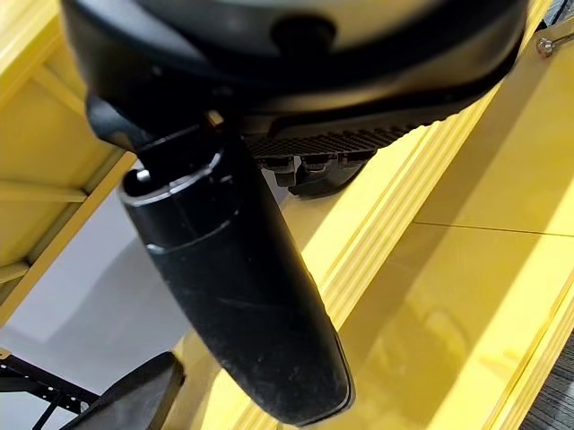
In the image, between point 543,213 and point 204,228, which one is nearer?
point 204,228

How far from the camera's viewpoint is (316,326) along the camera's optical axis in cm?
7.6

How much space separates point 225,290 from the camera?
0.065m

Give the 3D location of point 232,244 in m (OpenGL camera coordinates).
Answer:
(-0.012, -0.005, -0.062)

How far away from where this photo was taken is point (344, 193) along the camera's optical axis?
429mm

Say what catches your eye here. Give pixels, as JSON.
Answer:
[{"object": "yellow shelf boards", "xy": [447, 270]}]

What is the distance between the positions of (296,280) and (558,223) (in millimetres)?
696

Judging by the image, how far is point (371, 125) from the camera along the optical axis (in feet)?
0.203

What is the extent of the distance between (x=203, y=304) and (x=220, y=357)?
0.060 ft

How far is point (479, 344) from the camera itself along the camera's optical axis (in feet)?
1.659

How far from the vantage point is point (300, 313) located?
0.072 m

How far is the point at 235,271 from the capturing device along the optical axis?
0.064 meters

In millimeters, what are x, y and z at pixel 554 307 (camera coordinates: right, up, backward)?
(445, -144, -446)

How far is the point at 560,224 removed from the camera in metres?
0.523

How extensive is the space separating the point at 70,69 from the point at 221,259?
13.19 inches

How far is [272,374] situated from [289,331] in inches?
0.65

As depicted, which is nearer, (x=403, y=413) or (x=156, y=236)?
(x=156, y=236)

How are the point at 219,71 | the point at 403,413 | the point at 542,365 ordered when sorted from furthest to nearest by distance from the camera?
the point at 403,413, the point at 542,365, the point at 219,71
